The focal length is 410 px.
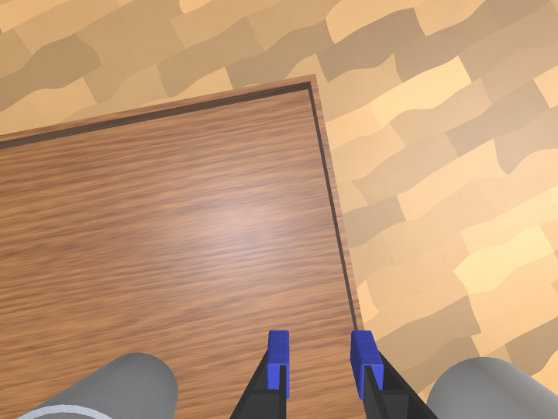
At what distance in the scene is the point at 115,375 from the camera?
0.201m

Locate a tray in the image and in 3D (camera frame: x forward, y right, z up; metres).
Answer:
(179,251), at (0.244, -0.059, -0.025)

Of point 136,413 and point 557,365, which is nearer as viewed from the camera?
point 136,413

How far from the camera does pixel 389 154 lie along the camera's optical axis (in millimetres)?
246

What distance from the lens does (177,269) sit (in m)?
0.244

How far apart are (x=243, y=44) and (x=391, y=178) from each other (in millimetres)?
119

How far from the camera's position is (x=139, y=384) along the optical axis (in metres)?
0.202

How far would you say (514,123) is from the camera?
0.806ft

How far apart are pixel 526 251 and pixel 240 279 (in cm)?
17.3

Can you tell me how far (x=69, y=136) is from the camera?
243 mm

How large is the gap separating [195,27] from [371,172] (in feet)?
0.447

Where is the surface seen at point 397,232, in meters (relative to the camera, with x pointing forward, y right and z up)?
(0.247, 0.071, -0.014)

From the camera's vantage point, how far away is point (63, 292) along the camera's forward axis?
0.803 ft

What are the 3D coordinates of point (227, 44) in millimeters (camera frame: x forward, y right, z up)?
(245, -31, 98)

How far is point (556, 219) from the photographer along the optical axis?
0.810 feet

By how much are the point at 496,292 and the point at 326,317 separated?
0.341 ft
